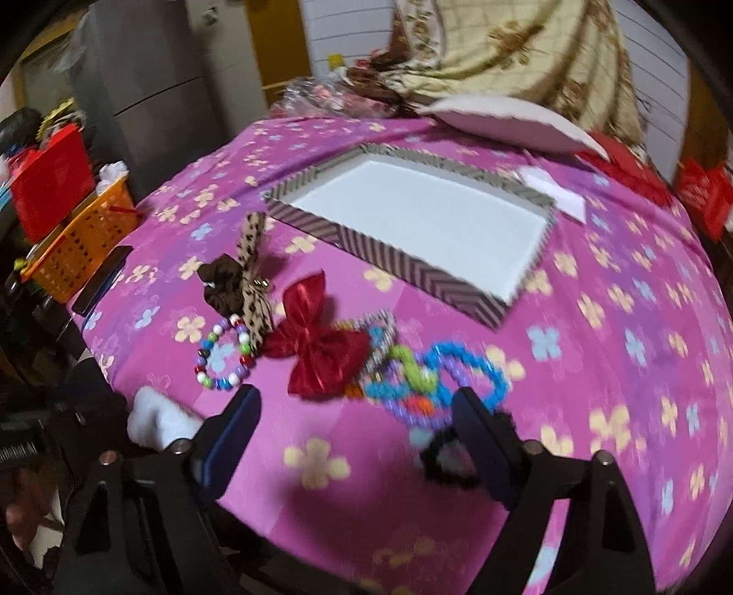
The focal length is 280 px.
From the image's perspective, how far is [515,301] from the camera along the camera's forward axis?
0.765 feet

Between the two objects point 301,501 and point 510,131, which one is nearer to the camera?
point 301,501

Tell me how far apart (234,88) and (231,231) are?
156.2 centimetres

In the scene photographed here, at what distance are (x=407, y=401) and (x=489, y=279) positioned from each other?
149mm

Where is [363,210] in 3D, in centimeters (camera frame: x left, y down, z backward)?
(-1.3, -13.4, -34.8)

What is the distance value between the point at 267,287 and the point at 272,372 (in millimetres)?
92

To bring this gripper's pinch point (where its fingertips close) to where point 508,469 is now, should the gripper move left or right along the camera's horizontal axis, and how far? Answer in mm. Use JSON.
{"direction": "right", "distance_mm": 43}

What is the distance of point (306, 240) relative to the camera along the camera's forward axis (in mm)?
323

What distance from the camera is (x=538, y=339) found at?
0.206 meters

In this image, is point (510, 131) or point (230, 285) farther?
point (510, 131)

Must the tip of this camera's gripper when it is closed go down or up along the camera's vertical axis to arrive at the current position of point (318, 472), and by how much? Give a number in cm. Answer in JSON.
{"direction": "down", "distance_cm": 7.1}

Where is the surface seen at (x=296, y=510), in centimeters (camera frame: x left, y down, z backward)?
(3.8, 13.1, -15.0)

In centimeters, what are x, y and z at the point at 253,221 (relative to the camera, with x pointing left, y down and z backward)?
(9.6, -8.7, -24.7)

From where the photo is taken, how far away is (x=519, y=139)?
44.4cm

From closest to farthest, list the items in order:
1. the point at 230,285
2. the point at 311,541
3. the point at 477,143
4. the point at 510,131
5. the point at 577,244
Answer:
the point at 311,541, the point at 230,285, the point at 577,244, the point at 510,131, the point at 477,143

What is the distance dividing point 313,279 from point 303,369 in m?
0.075

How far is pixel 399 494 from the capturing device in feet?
0.498

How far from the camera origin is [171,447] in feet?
0.219

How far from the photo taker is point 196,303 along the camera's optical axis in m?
0.280

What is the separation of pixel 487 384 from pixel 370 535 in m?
0.137

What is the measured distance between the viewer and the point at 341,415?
0.192 m

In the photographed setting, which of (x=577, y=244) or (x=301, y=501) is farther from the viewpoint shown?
(x=577, y=244)

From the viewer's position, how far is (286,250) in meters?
0.317

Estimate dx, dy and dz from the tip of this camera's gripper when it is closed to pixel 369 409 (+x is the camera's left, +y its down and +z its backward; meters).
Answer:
(-0.010, 0.033, -0.063)

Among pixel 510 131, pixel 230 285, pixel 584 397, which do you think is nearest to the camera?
pixel 584 397

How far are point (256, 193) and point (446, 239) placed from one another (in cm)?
32.7

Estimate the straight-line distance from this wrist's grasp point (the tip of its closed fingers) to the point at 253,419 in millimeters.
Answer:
51
